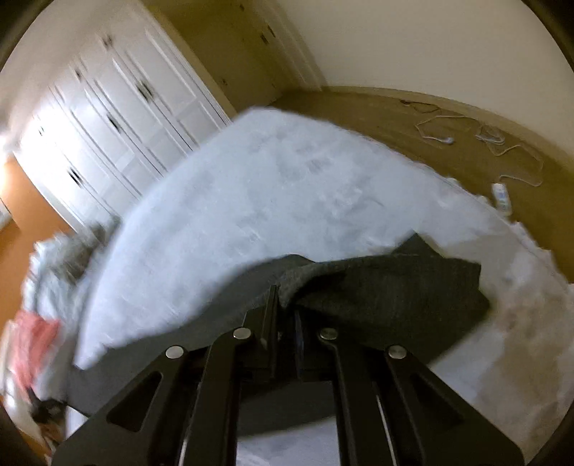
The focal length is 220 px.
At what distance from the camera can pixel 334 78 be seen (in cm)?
192.8

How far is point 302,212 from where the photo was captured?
1.004ft

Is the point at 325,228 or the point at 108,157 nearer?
the point at 325,228

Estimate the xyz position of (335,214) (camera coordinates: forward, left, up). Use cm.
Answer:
(26.8, -6.3, 2.4)

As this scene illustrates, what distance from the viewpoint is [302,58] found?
6.855ft

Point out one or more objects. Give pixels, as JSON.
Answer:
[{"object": "pants", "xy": [387, 287]}]

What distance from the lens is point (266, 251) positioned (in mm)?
291

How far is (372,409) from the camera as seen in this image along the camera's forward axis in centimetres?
4.1

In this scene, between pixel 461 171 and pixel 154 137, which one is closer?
pixel 461 171

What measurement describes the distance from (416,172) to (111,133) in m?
2.328

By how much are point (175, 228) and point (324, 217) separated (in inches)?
17.13

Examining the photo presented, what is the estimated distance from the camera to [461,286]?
0.420ft

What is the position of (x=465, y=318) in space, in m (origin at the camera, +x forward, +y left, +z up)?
(0.114, -0.133, -0.063)

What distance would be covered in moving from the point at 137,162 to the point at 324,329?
2.282 meters

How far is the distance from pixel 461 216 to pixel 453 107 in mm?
1326

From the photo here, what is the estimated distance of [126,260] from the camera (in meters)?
0.666

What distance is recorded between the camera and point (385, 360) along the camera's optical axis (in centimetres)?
6.0
